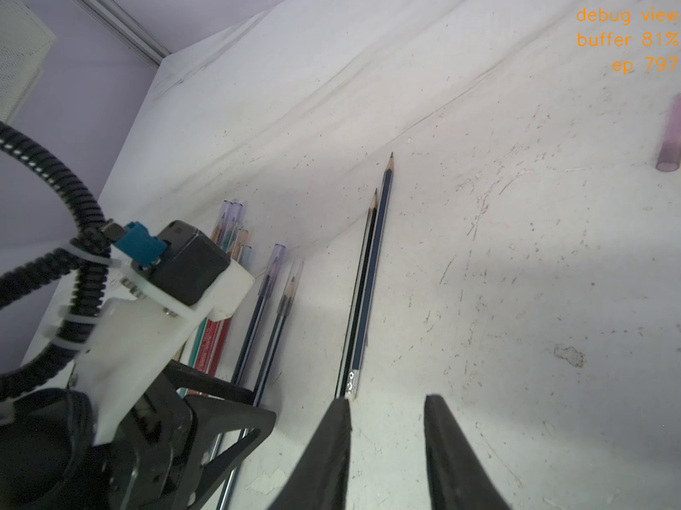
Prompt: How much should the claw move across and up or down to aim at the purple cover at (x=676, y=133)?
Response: Right by 6.8 inches, up by 2.7 inches

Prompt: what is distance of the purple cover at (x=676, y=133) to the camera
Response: 6.7 inches

